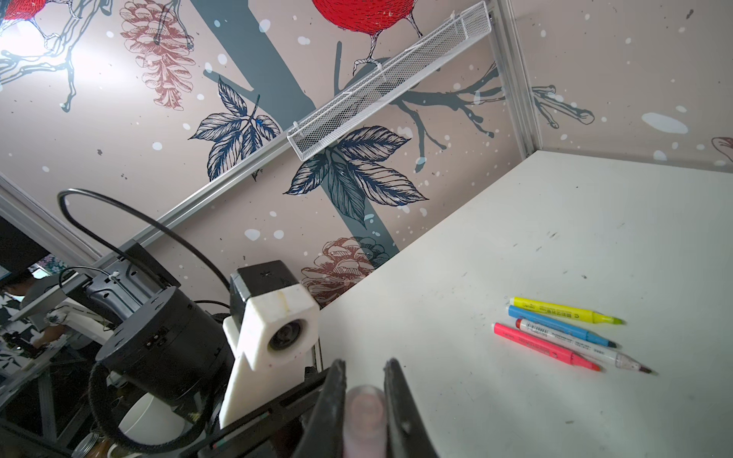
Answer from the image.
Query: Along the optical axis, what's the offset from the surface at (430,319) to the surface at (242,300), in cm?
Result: -33.6 centimeters
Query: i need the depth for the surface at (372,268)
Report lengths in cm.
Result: 74.1 centimeters
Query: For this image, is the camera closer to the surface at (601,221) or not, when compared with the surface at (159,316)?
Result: no
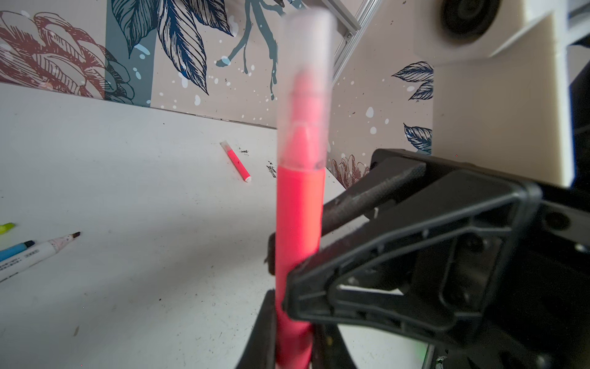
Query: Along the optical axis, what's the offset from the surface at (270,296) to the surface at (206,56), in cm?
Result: 47.2 centimeters
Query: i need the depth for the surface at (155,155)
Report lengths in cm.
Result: 39.7 centimeters
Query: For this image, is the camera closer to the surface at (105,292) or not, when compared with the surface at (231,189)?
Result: yes
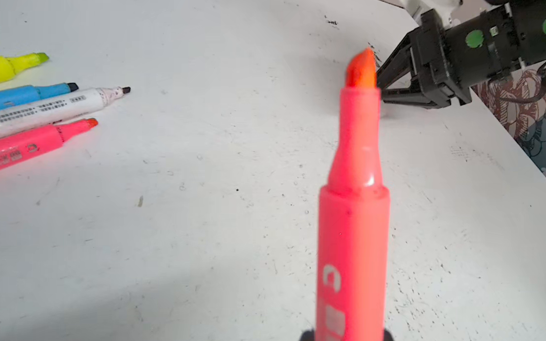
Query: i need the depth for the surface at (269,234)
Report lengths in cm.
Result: 26.8 centimeters
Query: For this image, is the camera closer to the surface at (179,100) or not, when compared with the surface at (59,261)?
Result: no
